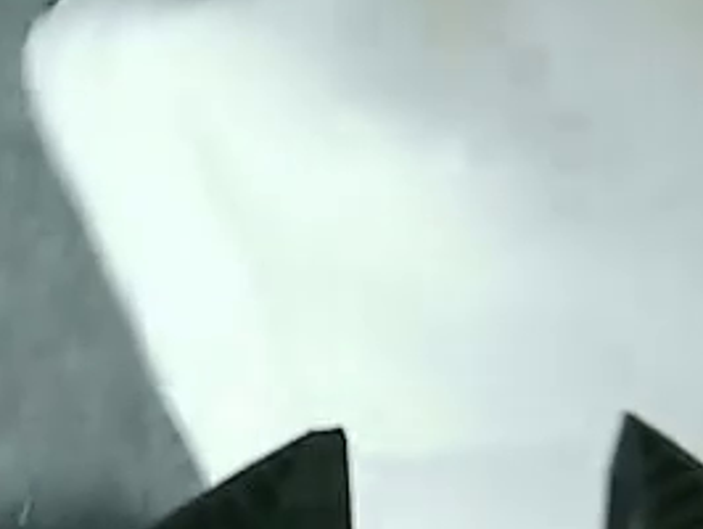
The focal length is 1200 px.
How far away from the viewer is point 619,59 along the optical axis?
0.524 ft

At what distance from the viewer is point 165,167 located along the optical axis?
0.557ft

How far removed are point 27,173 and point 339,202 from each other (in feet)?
0.14

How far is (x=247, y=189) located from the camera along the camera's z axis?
0.560 ft

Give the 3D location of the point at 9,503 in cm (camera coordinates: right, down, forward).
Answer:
(-5.7, 4.0, 20.5)

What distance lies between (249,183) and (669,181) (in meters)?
0.06

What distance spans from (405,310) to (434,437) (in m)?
0.02

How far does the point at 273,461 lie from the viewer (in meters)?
0.13

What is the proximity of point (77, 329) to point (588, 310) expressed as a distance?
0.08 metres

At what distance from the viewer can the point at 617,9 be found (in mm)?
156

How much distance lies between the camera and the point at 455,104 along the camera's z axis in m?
0.16

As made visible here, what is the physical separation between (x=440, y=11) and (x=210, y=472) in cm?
8.8

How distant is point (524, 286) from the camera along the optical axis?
7.01 inches

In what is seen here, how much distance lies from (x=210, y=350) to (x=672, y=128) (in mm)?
77

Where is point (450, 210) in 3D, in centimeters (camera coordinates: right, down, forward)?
(1.4, -0.8, 17.2)

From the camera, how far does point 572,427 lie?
0.19 metres

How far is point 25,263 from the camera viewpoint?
0.589ft

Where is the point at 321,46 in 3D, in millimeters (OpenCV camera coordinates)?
(-4, -29, 160)
